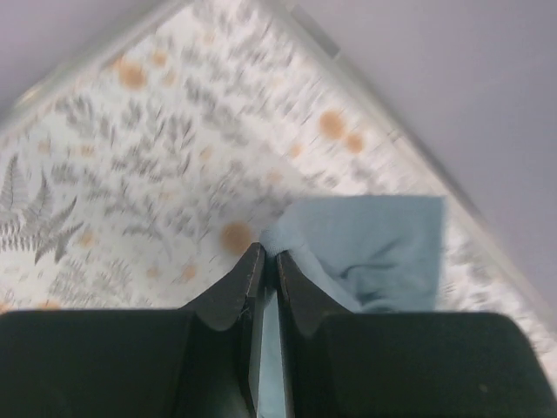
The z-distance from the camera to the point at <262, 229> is 43 cm.
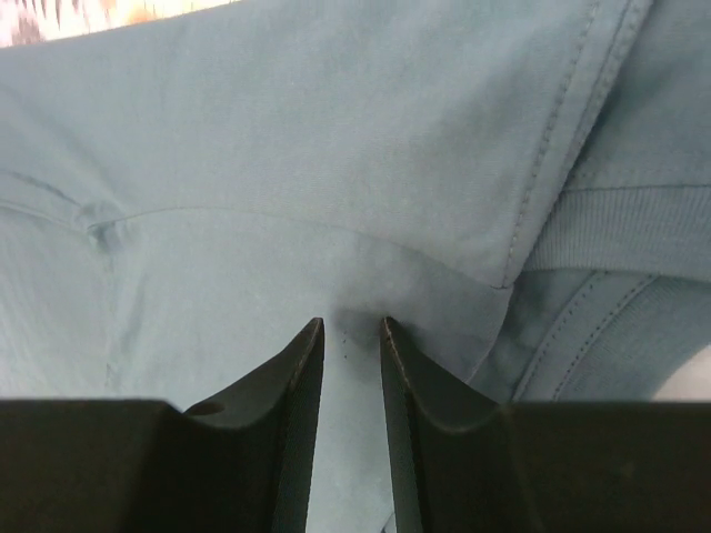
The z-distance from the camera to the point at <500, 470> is 4 cm.
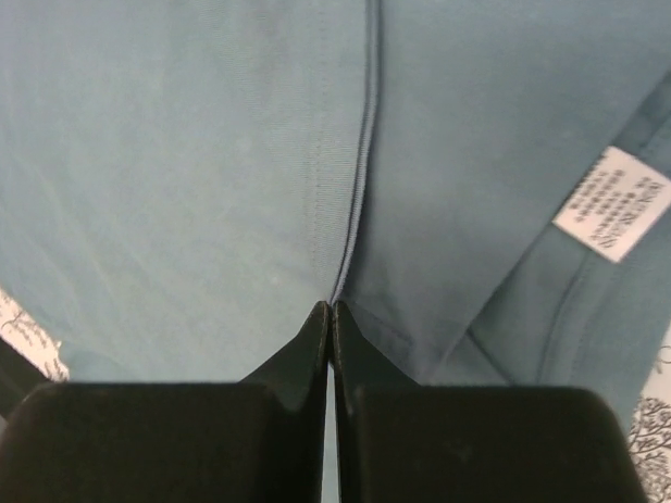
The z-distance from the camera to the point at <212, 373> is 24 cm.
